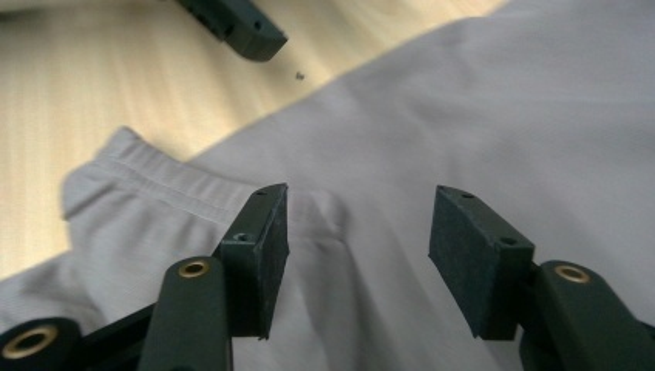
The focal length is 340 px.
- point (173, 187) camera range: 0.156 metres
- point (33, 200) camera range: 0.164 metres
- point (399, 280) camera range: 0.124 metres
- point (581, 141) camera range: 0.139 metres
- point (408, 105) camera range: 0.159 metres
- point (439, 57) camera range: 0.169 metres
